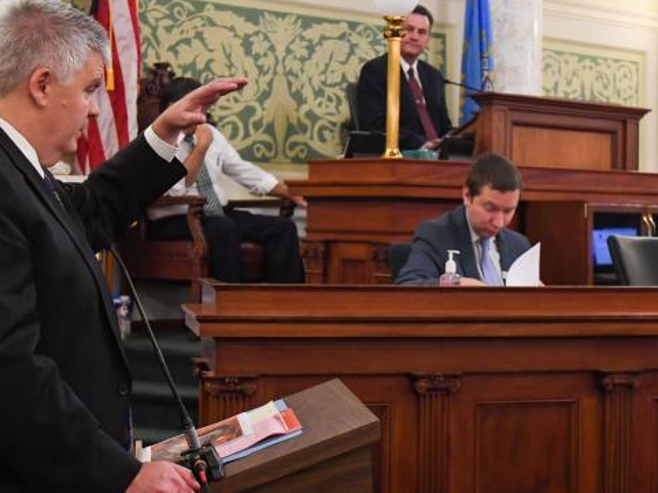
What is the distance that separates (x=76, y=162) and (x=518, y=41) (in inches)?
137

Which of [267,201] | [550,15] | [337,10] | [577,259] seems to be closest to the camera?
[577,259]

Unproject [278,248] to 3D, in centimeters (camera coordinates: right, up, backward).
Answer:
(-25, -1, -629)

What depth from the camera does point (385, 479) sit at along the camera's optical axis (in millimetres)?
3210

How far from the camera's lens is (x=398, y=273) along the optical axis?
14.8 ft

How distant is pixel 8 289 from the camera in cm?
187

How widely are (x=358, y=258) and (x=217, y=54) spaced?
7.78ft

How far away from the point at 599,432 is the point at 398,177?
2461mm

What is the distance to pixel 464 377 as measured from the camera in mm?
3266

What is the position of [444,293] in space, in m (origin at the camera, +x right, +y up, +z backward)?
(0.30, -0.12, -3.27)

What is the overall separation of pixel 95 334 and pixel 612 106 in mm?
4634

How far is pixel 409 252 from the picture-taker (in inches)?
183

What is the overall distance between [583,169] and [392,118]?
978mm

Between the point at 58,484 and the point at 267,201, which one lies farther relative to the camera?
the point at 267,201

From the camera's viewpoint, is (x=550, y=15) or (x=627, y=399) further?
(x=550, y=15)

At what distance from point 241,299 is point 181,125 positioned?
0.80 meters

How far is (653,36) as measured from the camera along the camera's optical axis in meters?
10.3

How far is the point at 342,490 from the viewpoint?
1936mm

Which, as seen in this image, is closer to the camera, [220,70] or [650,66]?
[220,70]

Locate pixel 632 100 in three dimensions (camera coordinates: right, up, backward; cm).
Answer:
(253, 122, -1023)

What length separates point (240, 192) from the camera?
7.66 metres

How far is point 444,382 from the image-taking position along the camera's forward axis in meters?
3.23

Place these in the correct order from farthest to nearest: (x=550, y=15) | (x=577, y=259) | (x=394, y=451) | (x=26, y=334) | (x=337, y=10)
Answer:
1. (x=550, y=15)
2. (x=337, y=10)
3. (x=577, y=259)
4. (x=394, y=451)
5. (x=26, y=334)
